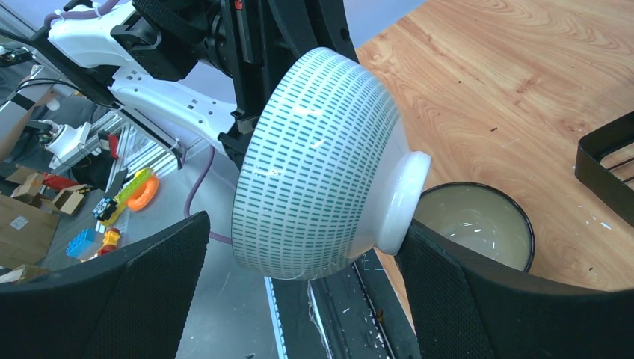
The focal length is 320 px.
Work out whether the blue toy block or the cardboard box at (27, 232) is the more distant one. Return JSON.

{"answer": "cardboard box"}

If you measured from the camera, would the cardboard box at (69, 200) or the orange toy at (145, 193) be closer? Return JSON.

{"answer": "orange toy"}

